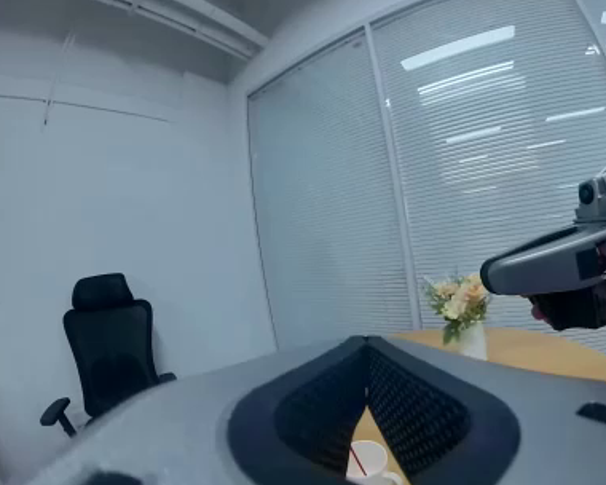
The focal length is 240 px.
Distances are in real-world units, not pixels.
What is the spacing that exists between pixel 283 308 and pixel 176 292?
754 mm

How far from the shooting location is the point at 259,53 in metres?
1.713

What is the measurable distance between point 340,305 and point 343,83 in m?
1.332

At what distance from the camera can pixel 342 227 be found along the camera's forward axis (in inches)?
52.99

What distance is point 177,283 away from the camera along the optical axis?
5.487 ft

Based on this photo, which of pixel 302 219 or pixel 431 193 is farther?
pixel 302 219

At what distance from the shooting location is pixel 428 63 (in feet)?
2.945

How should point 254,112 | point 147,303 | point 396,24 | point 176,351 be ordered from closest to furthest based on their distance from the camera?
point 396,24 < point 147,303 < point 176,351 < point 254,112

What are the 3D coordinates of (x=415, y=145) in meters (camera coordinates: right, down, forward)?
(0.530, -0.470, 1.014)

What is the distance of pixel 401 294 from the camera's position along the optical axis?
1.154 meters

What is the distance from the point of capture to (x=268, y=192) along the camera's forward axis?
1728mm

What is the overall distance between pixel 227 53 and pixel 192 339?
251.8 cm

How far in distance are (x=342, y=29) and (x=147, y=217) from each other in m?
1.756

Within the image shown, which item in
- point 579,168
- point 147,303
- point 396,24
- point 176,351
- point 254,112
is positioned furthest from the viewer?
point 254,112

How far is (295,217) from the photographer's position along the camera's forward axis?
157.6 cm

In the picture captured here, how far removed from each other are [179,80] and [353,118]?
151.8cm

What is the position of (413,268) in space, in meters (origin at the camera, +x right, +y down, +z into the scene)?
(0.537, 0.138, 1.094)

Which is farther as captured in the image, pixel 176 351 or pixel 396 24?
pixel 176 351

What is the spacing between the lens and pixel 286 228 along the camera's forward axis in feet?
5.399

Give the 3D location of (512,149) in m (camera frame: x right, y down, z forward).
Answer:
(0.871, -0.393, 0.721)

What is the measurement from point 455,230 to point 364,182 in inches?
21.04

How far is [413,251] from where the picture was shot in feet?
3.566
